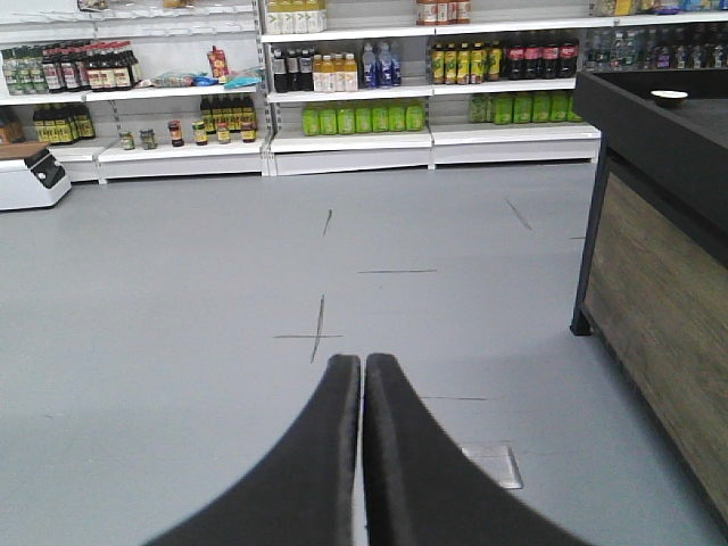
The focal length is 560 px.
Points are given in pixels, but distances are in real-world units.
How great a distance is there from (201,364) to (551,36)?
2632 millimetres

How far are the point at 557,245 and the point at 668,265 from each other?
43.47 inches

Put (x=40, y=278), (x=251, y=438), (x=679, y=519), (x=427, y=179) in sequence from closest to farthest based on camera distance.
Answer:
(x=679, y=519)
(x=251, y=438)
(x=40, y=278)
(x=427, y=179)

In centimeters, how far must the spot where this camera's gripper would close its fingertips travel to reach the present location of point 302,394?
146.5

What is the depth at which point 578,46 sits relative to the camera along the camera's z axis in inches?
120.03

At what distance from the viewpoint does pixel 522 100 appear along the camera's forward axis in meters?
3.25

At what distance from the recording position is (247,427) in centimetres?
143.6

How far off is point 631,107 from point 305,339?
1101mm

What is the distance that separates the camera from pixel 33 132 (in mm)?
3453

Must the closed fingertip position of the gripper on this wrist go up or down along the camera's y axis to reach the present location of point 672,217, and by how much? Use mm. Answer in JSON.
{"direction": "up", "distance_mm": 108}

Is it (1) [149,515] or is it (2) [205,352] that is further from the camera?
(2) [205,352]

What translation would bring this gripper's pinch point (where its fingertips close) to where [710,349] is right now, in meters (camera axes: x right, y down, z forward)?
(0.637, 0.139, 0.909)

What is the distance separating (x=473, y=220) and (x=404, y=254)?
0.46 m

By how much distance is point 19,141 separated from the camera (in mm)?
3424

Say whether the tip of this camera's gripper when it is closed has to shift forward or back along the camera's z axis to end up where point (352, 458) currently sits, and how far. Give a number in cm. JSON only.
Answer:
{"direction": "back", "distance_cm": 4.1}

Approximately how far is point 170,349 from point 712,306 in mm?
1429

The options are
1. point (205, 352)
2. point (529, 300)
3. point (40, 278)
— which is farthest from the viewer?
point (40, 278)

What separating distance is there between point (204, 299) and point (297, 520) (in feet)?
6.63

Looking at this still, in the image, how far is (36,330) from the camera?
188.1 cm

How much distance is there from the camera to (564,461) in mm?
1297

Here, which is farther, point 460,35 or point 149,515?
point 460,35

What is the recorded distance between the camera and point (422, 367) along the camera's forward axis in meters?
1.61

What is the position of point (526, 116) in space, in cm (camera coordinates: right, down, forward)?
(97.3, -81.8, 329.6)

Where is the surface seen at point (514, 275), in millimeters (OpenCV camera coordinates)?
(565, 71, 2051)

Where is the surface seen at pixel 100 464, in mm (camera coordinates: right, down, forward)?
(-612, 494, 1350)

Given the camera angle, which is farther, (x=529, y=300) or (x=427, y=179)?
(x=427, y=179)

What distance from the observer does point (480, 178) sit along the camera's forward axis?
3.00 metres
